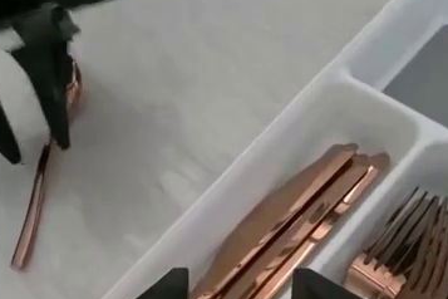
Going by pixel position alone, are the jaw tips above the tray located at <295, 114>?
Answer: No.
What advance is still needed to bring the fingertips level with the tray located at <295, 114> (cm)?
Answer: 11.6 cm.
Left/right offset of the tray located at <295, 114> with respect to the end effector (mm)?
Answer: 37 mm to the right.
